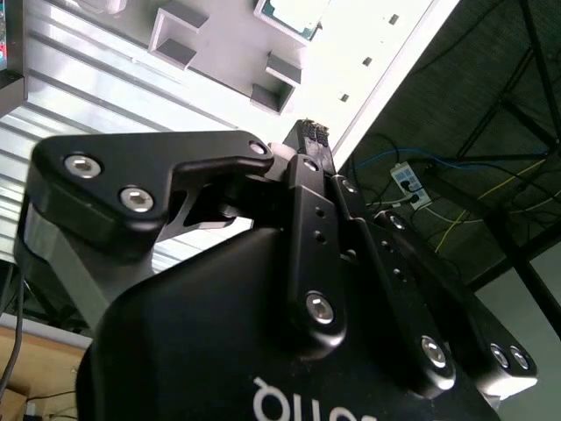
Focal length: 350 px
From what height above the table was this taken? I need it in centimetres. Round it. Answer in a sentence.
The lens's height over the table is 34 cm.

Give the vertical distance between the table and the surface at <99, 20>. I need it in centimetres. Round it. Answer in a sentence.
The surface at <99, 20> is 0 cm above the table.

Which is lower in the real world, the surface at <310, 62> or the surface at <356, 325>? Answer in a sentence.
The one that's lower is the surface at <310, 62>.

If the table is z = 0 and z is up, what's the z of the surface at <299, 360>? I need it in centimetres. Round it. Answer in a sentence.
Relative to the table, the height of the surface at <299, 360> is 31 cm.

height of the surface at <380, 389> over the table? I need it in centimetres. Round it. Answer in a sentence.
The surface at <380, 389> is 31 cm above the table.

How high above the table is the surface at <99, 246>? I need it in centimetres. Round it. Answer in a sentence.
Measured up from the table, the surface at <99, 246> is at 29 cm.

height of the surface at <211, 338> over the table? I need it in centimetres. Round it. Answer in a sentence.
Relative to the table, the height of the surface at <211, 338> is 31 cm.

